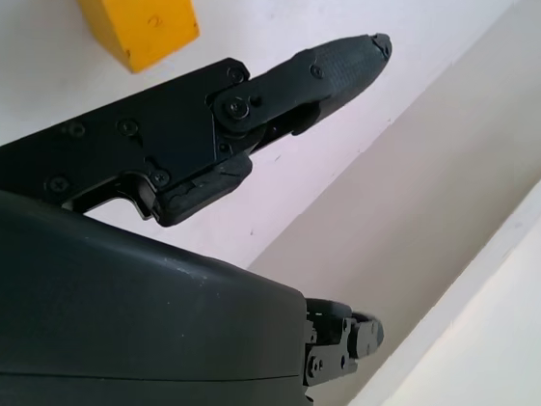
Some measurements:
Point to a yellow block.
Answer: (x=136, y=10)
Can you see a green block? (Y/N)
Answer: N
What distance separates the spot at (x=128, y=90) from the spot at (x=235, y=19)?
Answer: 10.7 centimetres
